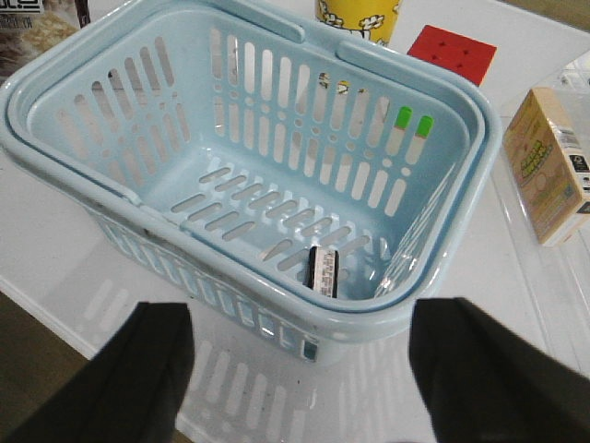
Q: Let me know the depth of the point at (120,73).
A: Looks like 0.378 m.
Q: Guess how far the point at (103,330) is from the lens.
A: 0.409 m.
Q: I'd like to know the distance between the point at (204,179) and the point at (277,167).
A: roughly 0.083 m
Q: Which is farther from the spot the photo was taken from, the point at (334,85) or the point at (231,90)?
A: The point at (231,90) is further away.
Q: Work out whether the point at (289,399) or the point at (204,179) is the more distant one.
A: The point at (204,179) is the farther one.
Q: What's the depth to the point at (277,167)?
A: It's 0.500 m away.
Q: How far is the point at (231,90) located from the point at (120,73)?
A: Somewhere around 0.113 m.
